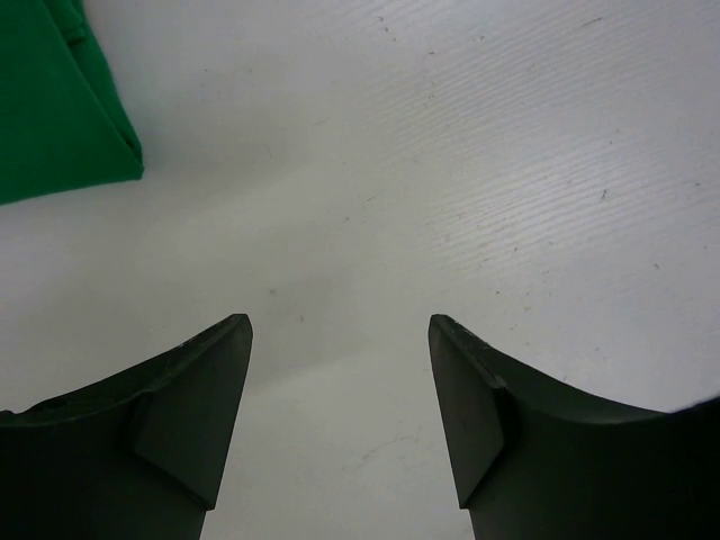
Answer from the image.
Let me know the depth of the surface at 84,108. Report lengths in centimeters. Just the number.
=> 16.9
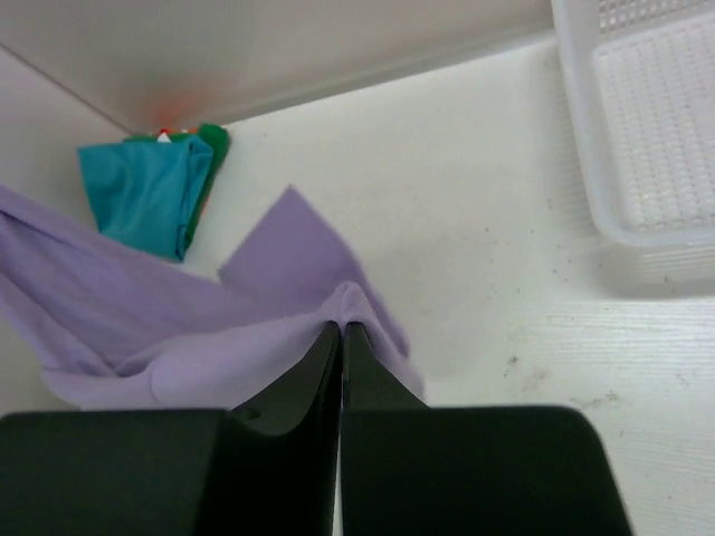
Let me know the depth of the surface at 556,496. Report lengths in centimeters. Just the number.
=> 3.0
